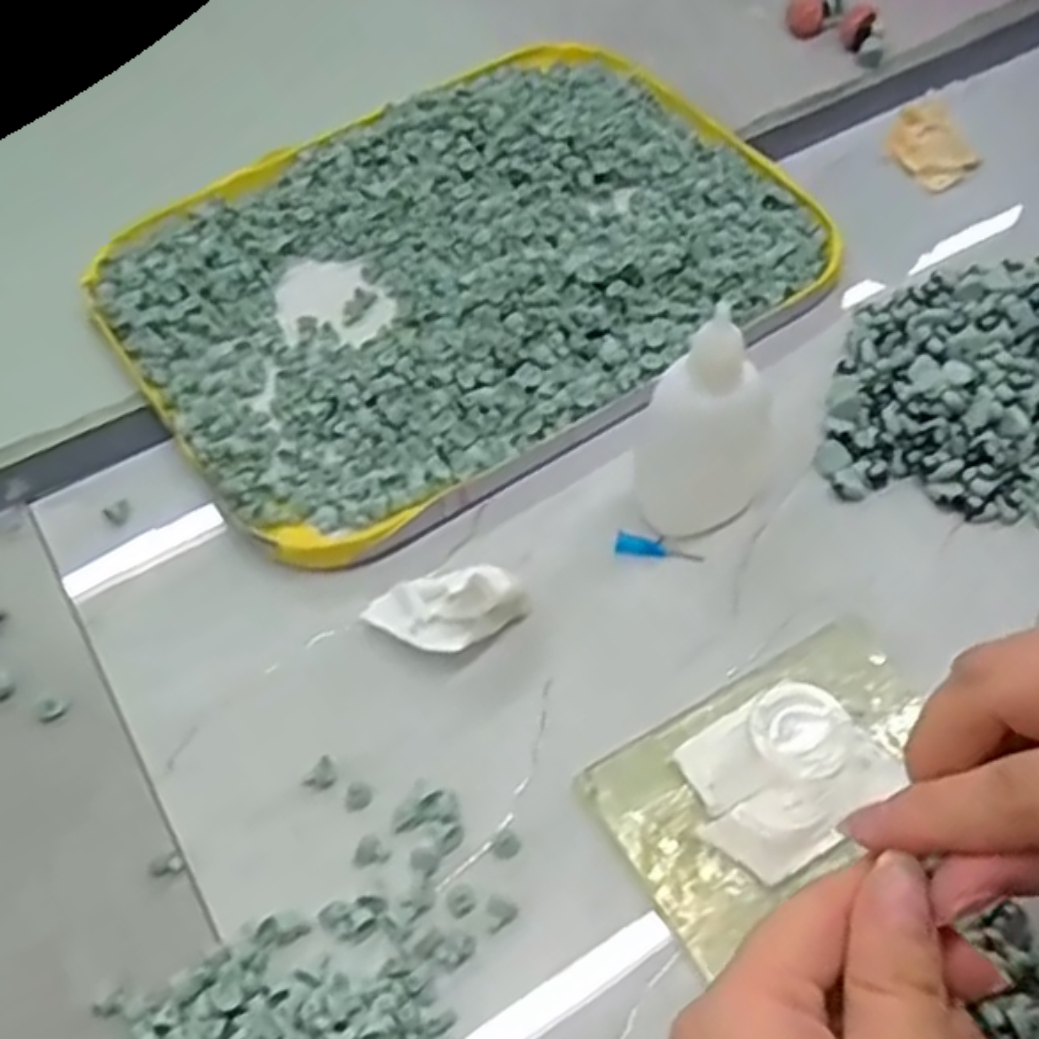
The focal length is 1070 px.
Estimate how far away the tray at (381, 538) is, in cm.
43.7
